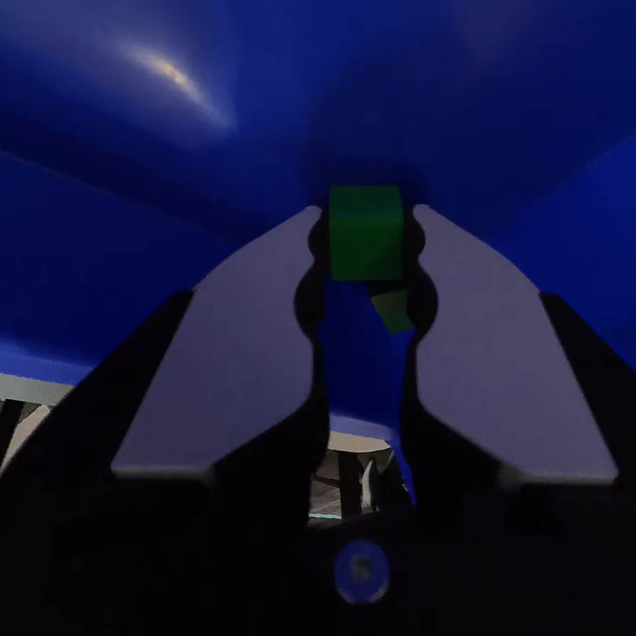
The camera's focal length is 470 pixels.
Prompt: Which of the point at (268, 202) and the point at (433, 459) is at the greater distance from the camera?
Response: point at (268, 202)

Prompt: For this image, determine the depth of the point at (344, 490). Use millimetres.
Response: 1703

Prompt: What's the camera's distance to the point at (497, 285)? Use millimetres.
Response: 93

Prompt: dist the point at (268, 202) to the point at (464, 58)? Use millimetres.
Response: 69

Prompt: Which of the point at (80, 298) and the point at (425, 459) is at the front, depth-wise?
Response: point at (425, 459)

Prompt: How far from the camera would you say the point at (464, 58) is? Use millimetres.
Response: 101

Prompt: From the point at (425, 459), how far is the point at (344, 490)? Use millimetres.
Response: 1718

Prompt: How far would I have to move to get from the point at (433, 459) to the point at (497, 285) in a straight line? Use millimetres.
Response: 39

